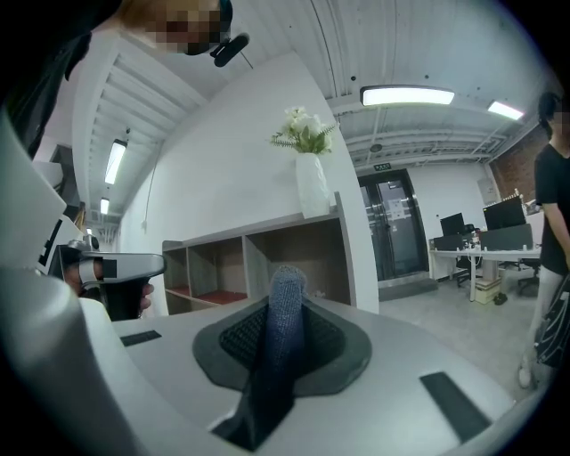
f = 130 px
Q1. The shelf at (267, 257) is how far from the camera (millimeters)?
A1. 431

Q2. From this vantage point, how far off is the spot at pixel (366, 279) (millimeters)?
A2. 330

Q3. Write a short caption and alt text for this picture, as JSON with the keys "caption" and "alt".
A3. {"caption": "Flowers in a bright office", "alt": "Fisheye view of an office with white flowers in a vase on a low shelving unit, desks with monitors in the background, and a person in a dark top at the right."}

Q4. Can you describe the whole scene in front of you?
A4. I'm in a bright indoor space that looks like an office, with white walls, a white ceiling and long ceiling lights. A low shelving unit stands against a wall with a vase of white flowers on top, and there are desks with monitors and a dark-framed door further back. One person is partly visible at the top of the view and another, in a dark top, stands at the right edge.

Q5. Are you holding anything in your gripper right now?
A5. No object is clearly visible in my grip; I can only see a dark blue, textured finger-like part in front of me.

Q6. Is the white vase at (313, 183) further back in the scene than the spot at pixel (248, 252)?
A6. no

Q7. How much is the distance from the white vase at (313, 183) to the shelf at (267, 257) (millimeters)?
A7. 270

